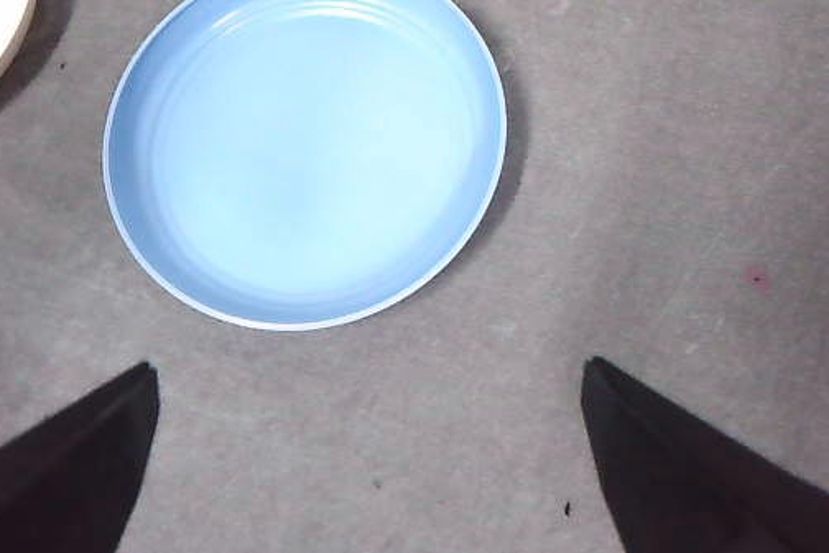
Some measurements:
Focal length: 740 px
<question>Determine the axial distance between the fingertips and the blue plate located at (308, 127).</question>
<answer>around 26.8 cm</answer>
<question>lateral delta fingertips to the blue plate</question>
<answer>left 3.2 cm</answer>
